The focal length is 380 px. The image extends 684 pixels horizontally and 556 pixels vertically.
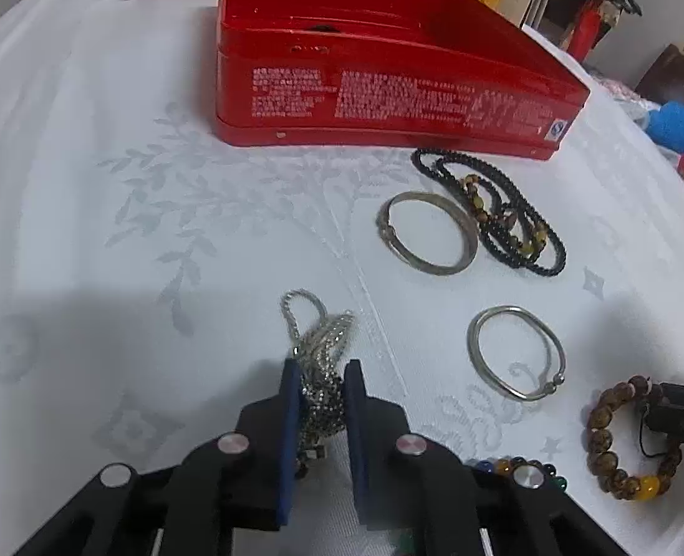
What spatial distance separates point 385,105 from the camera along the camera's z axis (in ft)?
0.626

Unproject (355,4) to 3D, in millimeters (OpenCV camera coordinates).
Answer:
(18, -283, 322)

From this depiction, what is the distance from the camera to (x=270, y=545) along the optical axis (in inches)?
3.84

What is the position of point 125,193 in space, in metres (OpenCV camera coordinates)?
(-0.104, -0.041, 0.161)

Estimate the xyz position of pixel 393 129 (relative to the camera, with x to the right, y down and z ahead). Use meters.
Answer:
(0.030, -0.085, 0.207)

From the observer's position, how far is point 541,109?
211 millimetres

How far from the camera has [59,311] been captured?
123mm

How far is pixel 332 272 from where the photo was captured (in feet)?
0.521

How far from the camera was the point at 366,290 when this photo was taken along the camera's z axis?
15.8 cm

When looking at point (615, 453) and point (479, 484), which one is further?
point (615, 453)

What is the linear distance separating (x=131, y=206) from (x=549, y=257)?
220mm

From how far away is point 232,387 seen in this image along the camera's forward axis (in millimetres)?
125

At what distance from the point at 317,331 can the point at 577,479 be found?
130 millimetres

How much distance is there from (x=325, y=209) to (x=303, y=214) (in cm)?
1.1

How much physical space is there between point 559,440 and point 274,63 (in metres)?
0.211

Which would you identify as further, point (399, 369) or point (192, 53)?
point (192, 53)

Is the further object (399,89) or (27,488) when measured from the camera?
(399,89)

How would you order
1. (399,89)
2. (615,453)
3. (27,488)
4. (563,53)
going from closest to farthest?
(27,488), (615,453), (399,89), (563,53)

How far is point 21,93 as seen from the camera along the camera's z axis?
0.196 m

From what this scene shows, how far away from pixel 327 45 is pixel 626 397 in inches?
8.78

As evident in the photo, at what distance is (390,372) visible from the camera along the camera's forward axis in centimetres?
13.9

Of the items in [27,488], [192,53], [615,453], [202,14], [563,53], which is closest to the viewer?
[27,488]

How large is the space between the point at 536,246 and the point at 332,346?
0.427 ft
